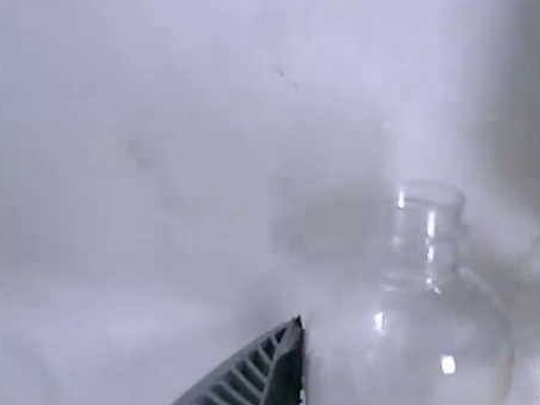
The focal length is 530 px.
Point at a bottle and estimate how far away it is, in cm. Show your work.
Location: (410, 348)
Edges: (307, 360), (510, 360)
Apparent size = 510 - 307 = 203 px
Physical size ≈ 5.1 cm
Depth = focal length · physical size / apparent size = 530 · 5.1 / 203 = 13.3 cm
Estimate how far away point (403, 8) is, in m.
0.103
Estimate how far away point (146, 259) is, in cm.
12.4
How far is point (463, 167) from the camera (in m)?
0.115
